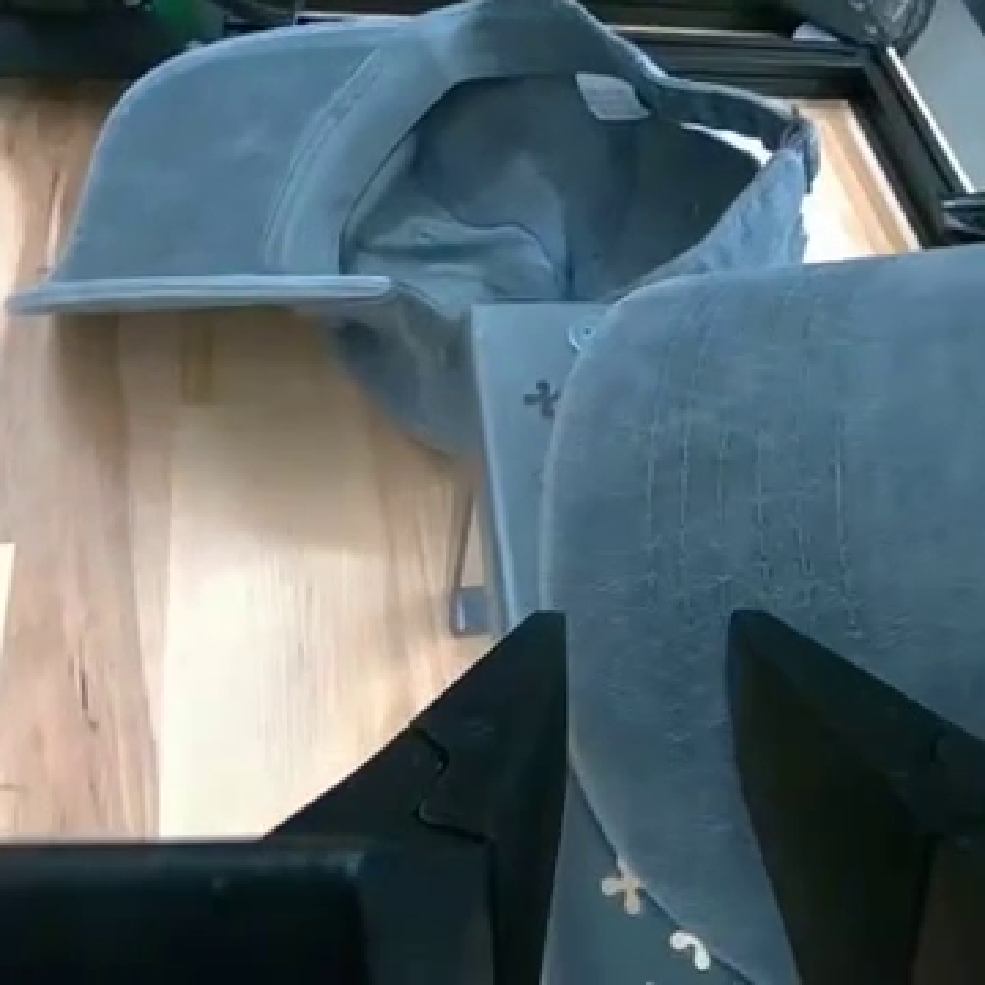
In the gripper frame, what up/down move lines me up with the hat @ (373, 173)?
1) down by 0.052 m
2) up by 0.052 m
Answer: 2) up by 0.052 m
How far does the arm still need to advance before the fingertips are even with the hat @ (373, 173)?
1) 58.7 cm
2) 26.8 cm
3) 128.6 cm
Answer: 2) 26.8 cm
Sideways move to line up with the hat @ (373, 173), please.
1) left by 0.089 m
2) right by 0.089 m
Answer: 1) left by 0.089 m
